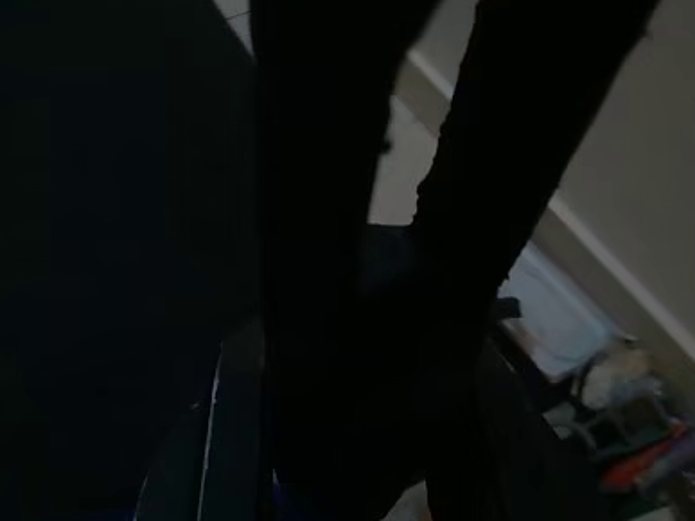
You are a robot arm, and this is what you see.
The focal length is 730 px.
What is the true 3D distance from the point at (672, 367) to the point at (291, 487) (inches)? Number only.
27.5
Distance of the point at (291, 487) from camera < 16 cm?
Yep.
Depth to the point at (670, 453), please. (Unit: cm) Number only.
69.3
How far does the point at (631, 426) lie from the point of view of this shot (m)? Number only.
0.716
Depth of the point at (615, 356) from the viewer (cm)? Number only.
73.7
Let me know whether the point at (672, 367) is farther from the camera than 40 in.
Nope.
